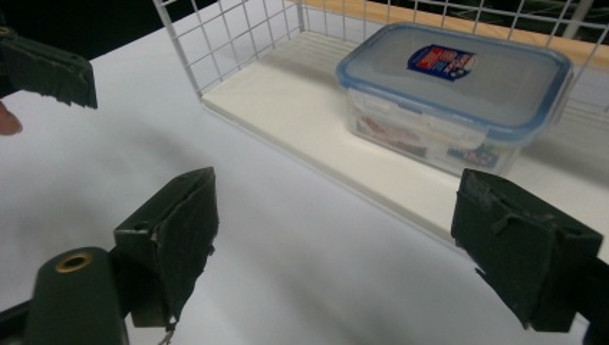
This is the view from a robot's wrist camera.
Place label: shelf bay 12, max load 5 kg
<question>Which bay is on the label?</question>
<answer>Bay 12</answer>
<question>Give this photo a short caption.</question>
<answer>Plastic food container on a white shelf</answer>
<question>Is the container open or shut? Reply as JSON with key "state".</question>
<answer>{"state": "shut"}</answer>
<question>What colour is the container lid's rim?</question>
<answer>Blue</answer>
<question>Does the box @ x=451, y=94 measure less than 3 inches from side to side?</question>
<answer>nope</answer>
